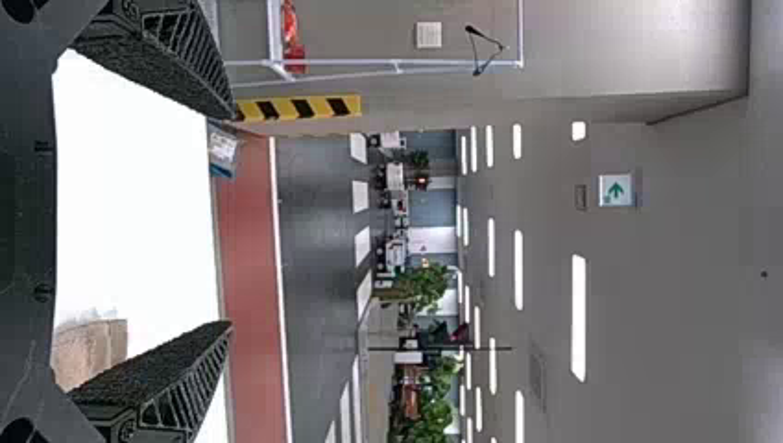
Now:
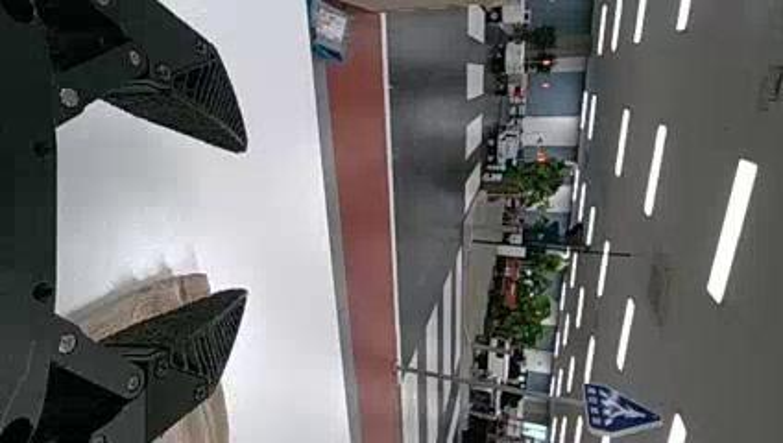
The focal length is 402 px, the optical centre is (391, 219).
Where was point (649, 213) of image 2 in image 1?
[520, 307]
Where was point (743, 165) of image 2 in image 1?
[575, 259]
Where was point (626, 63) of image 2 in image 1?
[486, 182]
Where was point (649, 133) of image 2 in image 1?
[509, 238]
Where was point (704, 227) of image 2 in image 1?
[561, 315]
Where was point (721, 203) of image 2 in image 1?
[568, 293]
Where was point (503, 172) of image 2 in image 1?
[393, 278]
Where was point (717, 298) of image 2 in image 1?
[580, 376]
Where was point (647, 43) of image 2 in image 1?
[497, 166]
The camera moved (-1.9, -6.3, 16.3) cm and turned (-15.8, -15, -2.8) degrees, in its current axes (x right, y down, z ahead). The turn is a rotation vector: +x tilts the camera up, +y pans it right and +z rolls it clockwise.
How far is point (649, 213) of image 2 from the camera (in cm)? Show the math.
Same point in image 1: (520, 307)
Lens distortion: small
Corrected for the turn = (520, 307) rotated by (15.8, 15, 2.8) degrees = (643, 208)
Shift in x = 643 - 649 = -6 px, too small to triangulate
Depth by eye ≈ 563.5 cm
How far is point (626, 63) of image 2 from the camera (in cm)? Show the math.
Same point in image 1: (486, 182)
Lens distortion: small
Corrected for the turn = (486, 182) rotated by (15.8, 15, 2.8) degrees = (625, 61)
Shift in y = 61 - 63 = -2 px, too small to triangulate
Depth by eye ≈ 777.6 cm
